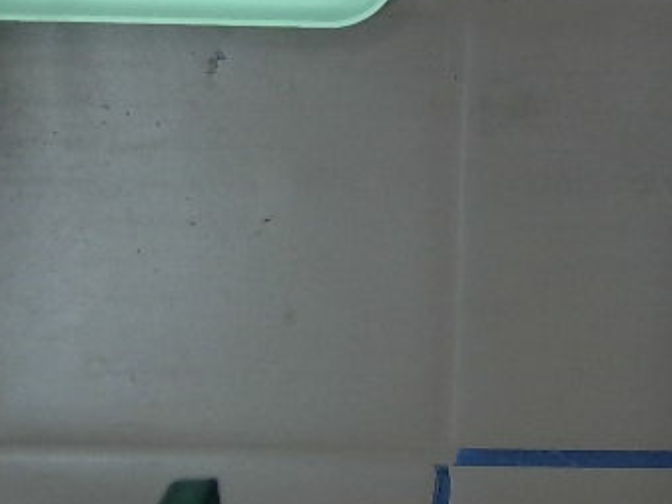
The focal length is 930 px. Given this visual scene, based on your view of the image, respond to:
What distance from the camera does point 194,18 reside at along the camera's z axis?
0.441 m

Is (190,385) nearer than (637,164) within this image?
No

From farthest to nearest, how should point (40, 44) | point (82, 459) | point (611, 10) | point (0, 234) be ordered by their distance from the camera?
point (82, 459), point (0, 234), point (40, 44), point (611, 10)

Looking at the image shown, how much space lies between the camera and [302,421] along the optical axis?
0.501 meters

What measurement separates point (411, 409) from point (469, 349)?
4.5 centimetres

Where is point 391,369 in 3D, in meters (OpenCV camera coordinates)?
(0.029, 0.061, 0.488)

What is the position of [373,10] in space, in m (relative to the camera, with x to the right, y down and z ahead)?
(0.017, -0.113, 0.425)

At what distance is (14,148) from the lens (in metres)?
0.468

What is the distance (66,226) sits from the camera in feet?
1.569

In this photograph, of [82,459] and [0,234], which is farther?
[82,459]

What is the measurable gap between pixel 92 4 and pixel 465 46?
178 mm

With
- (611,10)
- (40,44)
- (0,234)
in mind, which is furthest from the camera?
(0,234)

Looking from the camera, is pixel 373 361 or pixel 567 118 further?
pixel 373 361

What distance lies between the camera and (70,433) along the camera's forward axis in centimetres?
51.3

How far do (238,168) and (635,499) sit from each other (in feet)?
0.903

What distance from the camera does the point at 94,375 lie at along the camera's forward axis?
0.502 m

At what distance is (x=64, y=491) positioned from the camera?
52.3 cm

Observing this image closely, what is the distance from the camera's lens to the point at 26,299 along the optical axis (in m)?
0.492

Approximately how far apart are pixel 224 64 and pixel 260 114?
29 mm

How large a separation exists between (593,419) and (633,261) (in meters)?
0.089

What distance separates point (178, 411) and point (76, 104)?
16.7 cm

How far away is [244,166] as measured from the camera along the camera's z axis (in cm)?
46.2

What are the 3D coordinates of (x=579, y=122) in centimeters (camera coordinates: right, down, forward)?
(11.9, -6.3, 44.1)
